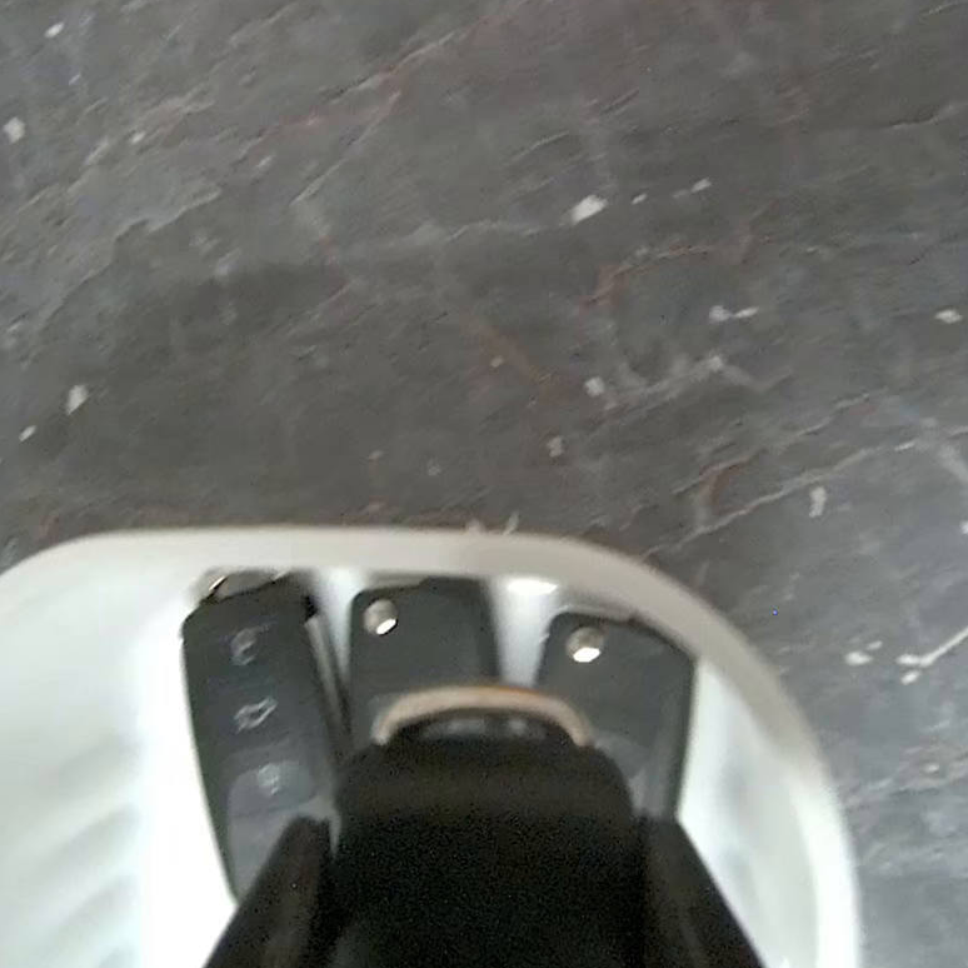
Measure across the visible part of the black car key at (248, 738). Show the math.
True size ≈ 3.2 cm
Opposite edges: (196, 747), (331, 726)
Size in the image = √((331 − 196)² + (747 − 726)²) = 137 px
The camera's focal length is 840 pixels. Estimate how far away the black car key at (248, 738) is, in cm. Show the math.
Distance = focal length × true size ÷ size in the image = 840 × 3.2 ÷ 137 = 19.6 cm
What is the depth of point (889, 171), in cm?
18.2
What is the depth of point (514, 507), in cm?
19.5
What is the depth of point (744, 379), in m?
0.187
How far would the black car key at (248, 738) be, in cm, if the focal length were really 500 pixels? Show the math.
Distance = focal length × true size ÷ size in the image = 500 × 3.2 ÷ 137 = 11.7 cm
